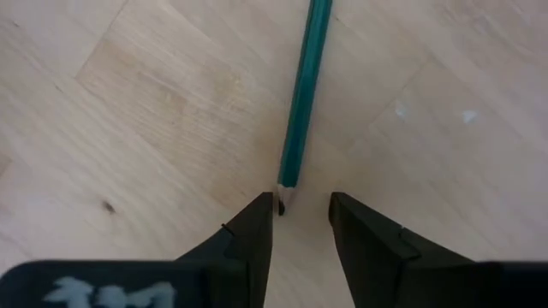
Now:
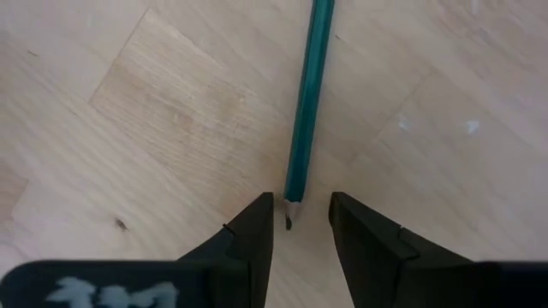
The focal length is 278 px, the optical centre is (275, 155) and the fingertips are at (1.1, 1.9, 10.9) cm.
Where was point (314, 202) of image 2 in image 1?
[308, 188]
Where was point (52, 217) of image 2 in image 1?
[37, 199]
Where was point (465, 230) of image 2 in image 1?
[458, 222]
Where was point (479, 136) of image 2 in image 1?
[475, 127]
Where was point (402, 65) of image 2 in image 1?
[402, 51]
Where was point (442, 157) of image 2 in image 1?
[438, 147]
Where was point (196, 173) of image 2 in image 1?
[188, 155]
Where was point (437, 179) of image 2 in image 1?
[433, 169]
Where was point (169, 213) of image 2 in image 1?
[160, 197]
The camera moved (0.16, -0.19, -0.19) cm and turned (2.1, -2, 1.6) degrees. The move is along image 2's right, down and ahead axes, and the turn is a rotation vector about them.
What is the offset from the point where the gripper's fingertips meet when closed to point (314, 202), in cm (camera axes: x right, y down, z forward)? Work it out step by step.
In image 1: (308, 188)
Lens distortion: small
Without the rotation = (308, 188) rotated by (-2.1, 2, -1.6) degrees = (319, 197)
Shift in x = 319 - 314 = 5 px, too small to triangulate
Estimated depth: about 10.3 cm
Right of the camera = (x - centre x) * depth / focal length = (314 - 275) * 10.3 / 278 = 1.4 cm
Down from the camera = (y - centre y) * depth / focal length = (202 - 155) * 10.3 / 278 = 1.7 cm
From the fingertips = (right, down, depth) - fingertips = (1.4, 1.7, 10.3) - (1.1, 1.9, 10.9) = (0.3, -0.2, -0.6) cm
Between the fingers? yes
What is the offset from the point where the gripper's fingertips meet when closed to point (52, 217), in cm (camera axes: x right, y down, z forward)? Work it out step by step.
In image 1: (37, 199)
Lens distortion: small
Without the rotation = (37, 199) rotated by (-2.1, 2, -1.6) degrees = (53, 214)
Shift in y = 214 - 217 = -3 px, too small to triangulate
Estimated depth: about 11.9 cm
Right of the camera: about -9.7 cm
Down from the camera: about 2.7 cm
From the fingertips = (right, down, depth) - fingertips = (-9.7, 2.7, 11.9) - (1.1, 1.9, 10.9) = (-10.8, 0.8, 1.0) cm
Between the fingers? no
